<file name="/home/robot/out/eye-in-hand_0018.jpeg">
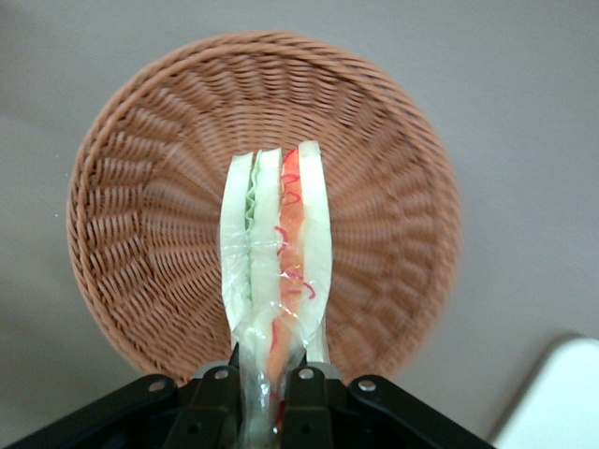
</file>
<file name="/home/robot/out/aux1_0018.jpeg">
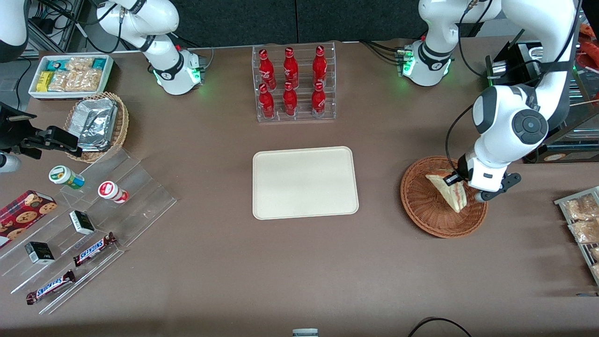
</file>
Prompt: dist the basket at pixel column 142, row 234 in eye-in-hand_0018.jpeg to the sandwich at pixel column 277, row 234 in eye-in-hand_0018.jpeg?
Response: Around 202mm

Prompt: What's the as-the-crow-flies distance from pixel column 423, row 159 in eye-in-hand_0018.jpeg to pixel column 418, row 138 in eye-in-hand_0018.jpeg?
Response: Around 15mm

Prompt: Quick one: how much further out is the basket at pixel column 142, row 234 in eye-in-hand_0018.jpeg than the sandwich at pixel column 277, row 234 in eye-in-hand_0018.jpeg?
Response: Around 156mm

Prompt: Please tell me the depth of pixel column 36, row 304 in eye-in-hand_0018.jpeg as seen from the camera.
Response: Around 340mm

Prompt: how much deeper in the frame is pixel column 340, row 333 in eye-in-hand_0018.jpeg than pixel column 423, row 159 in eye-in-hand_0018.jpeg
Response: Around 62mm

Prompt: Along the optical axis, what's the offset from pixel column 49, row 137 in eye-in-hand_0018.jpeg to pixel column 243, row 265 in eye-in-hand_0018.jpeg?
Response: Around -157mm

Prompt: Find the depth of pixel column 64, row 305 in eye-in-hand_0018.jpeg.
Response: Around 340mm

